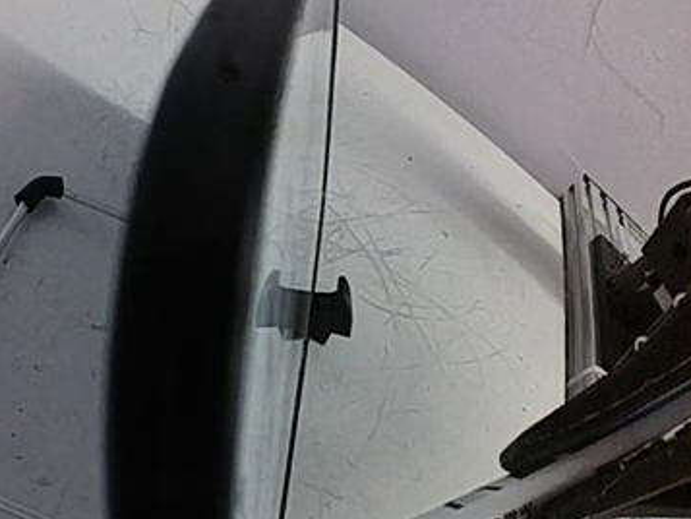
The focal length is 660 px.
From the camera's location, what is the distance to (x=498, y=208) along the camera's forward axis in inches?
23.30

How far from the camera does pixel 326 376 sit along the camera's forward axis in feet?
1.085

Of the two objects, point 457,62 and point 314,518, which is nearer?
point 314,518

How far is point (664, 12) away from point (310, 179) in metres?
0.437

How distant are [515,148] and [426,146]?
0.600ft

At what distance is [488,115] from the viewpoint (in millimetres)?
707

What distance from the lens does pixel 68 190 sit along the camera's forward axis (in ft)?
0.999

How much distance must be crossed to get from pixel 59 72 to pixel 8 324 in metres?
0.186

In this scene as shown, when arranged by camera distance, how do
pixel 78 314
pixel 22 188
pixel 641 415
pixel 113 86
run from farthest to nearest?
pixel 113 86
pixel 22 188
pixel 78 314
pixel 641 415

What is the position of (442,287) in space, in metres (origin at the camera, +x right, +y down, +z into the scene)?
(0.067, 0.019, 0.451)

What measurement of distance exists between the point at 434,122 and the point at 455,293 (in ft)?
0.767

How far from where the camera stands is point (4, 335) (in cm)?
23.7

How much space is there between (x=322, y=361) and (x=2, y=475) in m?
0.174

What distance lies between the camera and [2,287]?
24.9 centimetres

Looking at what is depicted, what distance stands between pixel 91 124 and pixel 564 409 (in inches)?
11.93

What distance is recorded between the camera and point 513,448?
0.132 metres

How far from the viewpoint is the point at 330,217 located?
0.423m

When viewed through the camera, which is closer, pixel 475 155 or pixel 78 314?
pixel 78 314

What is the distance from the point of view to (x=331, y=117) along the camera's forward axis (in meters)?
0.511

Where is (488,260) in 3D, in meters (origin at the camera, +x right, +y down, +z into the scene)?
(0.114, 0.000, 0.516)

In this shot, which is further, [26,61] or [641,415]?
[26,61]

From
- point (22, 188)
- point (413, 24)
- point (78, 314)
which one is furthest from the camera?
point (413, 24)

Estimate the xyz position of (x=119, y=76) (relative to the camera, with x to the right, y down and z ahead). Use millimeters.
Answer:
(-140, -117, 388)
